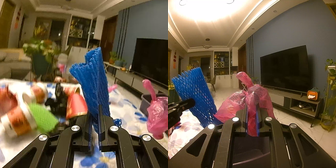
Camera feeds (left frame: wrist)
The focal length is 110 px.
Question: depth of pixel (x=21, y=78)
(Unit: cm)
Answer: 147 cm.

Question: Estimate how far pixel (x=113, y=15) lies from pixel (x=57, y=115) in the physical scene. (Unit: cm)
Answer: 442 cm.

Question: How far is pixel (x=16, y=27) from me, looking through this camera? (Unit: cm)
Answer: 293 cm.

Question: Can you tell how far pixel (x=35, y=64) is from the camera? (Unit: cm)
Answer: 68 cm.

